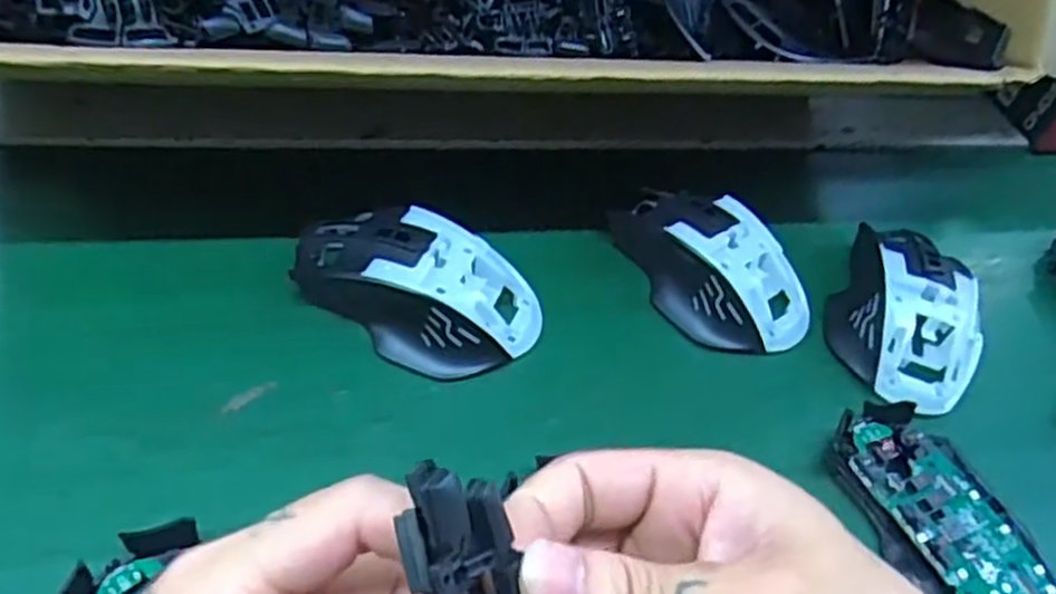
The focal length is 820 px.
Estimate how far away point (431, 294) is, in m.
0.354
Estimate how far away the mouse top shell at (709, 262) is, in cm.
41.3
